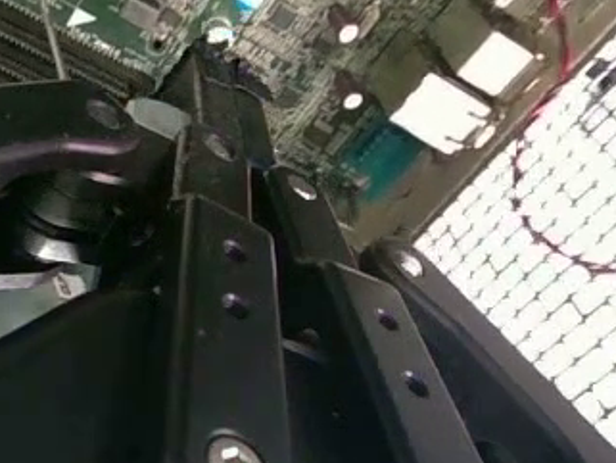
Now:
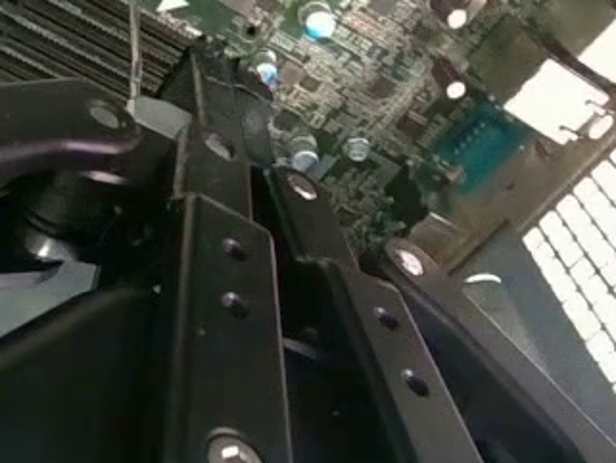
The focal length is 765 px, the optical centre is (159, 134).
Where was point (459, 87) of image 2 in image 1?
[356, 98]
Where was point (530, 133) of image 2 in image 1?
[422, 142]
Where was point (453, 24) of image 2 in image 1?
[345, 38]
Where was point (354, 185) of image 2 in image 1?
hidden
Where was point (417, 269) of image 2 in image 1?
on the gripper
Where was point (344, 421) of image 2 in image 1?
on the gripper
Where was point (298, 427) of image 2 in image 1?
on the gripper
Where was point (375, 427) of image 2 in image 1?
on the gripper
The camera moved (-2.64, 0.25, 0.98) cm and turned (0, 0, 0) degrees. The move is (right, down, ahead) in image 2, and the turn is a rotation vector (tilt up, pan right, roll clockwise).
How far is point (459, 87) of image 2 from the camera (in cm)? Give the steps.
Match in image 1: (356, 98)
Lens distortion: small
Without the rotation = (356, 98) rotated by (0, 0, 0) degrees = (356, 98)
Disparity in x = 356 - 459 = -103 px
Pixels from centre = 356 - 159 = 197 px
Depth = (focal length * move right - pixels from centre * move ahead) / disparity = (765 * (-2.64) - 197 * 0.98) / (-103) = (-2019.6 - 193.06) / (-103) = -2212.66 / (-103) = 21.5 cm
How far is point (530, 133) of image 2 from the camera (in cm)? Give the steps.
Match in image 1: (422, 142)
Lens distortion: small
Without the rotation = (422, 142) rotated by (0, 0, 0) degrees = (422, 142)
Disparity in x = 422 - 530 = -108 px
Pixels from centre = 422 - 159 = 263 px
Depth = (focal length * move right - pixels from centre * move ahead) / disparity = (765 * (-2.64) - 263 * 0.98) / (-108) = (-2019.6 - 257.74) / (-108) = -2277.34 / (-108) = 21.1 cm
